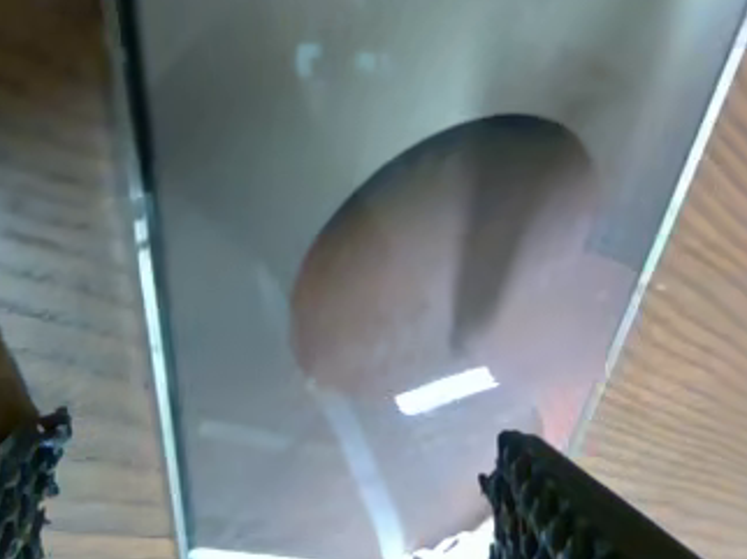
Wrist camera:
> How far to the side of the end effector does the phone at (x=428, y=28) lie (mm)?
Right 17 millimetres
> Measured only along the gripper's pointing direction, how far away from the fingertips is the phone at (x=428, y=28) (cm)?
~1.1 centimetres
